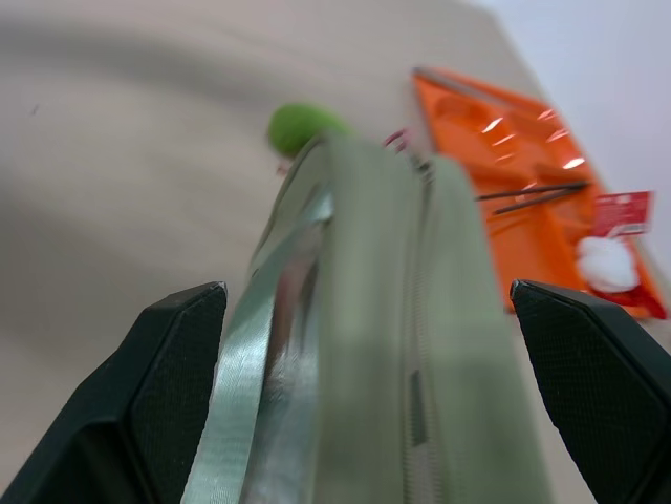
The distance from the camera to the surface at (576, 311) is 78 millimeters.
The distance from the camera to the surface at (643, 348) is 67 millimeters.
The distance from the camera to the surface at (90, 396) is 60 millimeters.
